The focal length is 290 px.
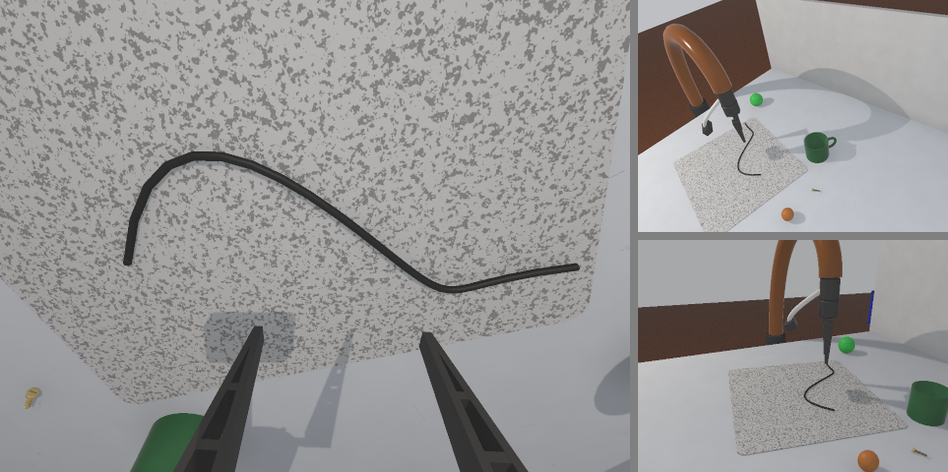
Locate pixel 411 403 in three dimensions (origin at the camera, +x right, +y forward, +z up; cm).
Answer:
(9.5, 28.6, -16.3)

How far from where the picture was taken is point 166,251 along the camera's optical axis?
20.7 cm

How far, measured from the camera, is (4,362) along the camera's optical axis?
269 mm

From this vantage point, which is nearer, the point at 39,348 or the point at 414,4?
the point at 414,4

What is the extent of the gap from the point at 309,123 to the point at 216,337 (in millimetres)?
188

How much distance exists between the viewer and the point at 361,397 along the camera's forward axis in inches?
11.16

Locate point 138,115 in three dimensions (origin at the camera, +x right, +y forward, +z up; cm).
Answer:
(-10.0, 16.6, 6.8)

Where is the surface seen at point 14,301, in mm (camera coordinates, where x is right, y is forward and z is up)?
(-241, 235, -52)

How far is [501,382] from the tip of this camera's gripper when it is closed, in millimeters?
235

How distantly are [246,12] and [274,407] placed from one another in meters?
0.32

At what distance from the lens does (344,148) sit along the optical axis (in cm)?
17.2

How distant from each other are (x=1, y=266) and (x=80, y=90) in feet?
0.51

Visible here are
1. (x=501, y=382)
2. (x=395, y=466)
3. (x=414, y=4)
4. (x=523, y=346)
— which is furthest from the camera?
(x=395, y=466)

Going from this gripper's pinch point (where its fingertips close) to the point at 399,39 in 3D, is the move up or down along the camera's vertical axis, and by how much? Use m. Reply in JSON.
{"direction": "up", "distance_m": 0.142}

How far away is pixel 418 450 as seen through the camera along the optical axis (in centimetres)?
32.6

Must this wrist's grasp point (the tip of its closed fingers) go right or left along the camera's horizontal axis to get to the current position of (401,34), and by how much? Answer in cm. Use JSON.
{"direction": "right", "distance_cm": 3.2}

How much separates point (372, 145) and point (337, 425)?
286mm

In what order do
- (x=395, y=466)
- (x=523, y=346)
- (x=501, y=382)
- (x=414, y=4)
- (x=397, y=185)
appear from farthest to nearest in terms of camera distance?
(x=395, y=466), (x=501, y=382), (x=523, y=346), (x=397, y=185), (x=414, y=4)

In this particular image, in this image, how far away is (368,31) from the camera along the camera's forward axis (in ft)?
0.48

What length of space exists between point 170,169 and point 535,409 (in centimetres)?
38.6

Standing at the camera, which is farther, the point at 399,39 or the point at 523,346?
the point at 523,346

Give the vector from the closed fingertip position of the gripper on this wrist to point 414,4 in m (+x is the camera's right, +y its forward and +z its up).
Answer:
(0.036, 0.013, 0.154)

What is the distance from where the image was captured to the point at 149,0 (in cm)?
14.1

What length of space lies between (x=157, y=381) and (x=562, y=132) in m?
0.36

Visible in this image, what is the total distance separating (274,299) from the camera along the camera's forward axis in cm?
22.6

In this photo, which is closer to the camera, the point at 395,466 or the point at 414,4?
the point at 414,4

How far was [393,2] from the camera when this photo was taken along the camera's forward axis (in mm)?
140
